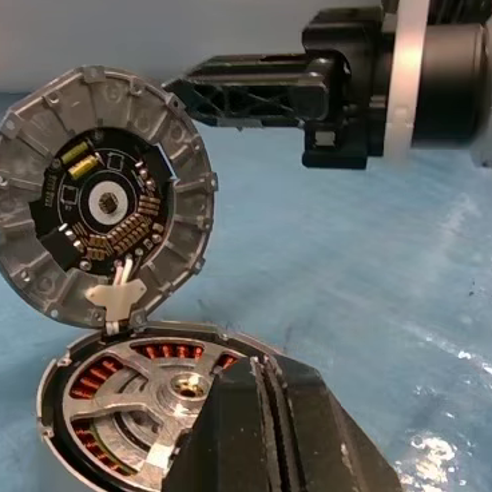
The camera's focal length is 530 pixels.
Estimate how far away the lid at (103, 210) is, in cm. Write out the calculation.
Actual size ≈ 8.6 cm
Opposite edges: (36, 92), (157, 304)
Size in pixels = √((157 - 36)² + (304 - 92)²) = 244 px
Distance from the camera = focal length × actual size / size in pixels = 530 × 8.6 / 244 = 18.7 cm
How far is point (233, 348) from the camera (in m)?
0.204
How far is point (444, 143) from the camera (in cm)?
20.4
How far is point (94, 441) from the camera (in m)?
0.158
